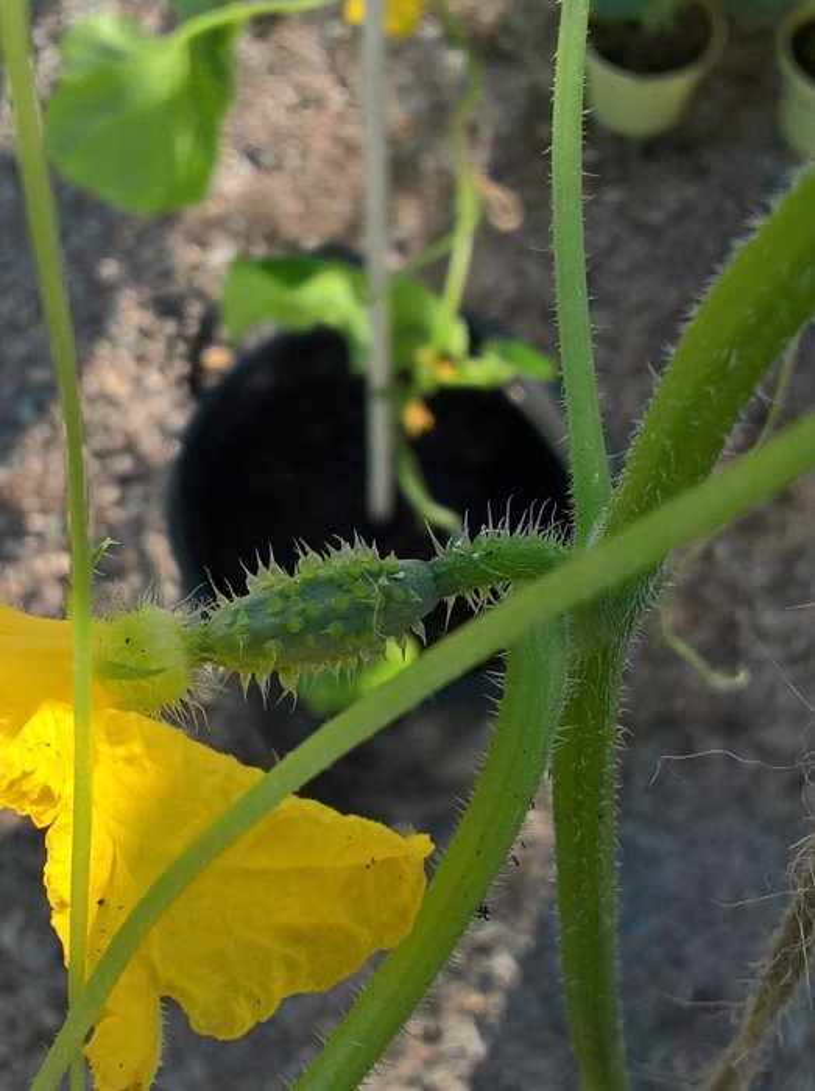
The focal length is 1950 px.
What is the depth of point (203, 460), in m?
1.149
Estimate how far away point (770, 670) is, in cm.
120.1
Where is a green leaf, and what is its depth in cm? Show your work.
Position in the image: (331, 304)
Opposite edges: (225, 282), (465, 332)
Span in the image = √((465 − 225)² + (332 − 282)²) = 245 px
True span ≈ 13.8 cm
Distance = focal length × true span / span in the image = 1950 × 13.8 / 245 = 109.8 cm
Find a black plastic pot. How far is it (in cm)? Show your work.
Position in the image: (318, 487)
Opposite edges: (173, 524), (552, 444)
Span in the image = √((552 − 173)² + (524 − 444)²) = 387 px
True span ≈ 23.1 cm
Distance = focal length × true span / span in the image = 1950 × 23.1 / 387 = 116.4 cm
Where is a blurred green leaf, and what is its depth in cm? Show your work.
Position in the image: (141, 111)
Opposite edges: (95, 194), (237, 8)
Span in the image = √((237 − 95)² + (194 − 8)²) = 234 px
True span ≈ 10.9 cm
Distance = focal length × true span / span in the image = 1950 × 10.9 / 234 = 90.8 cm
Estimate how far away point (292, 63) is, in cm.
148.4
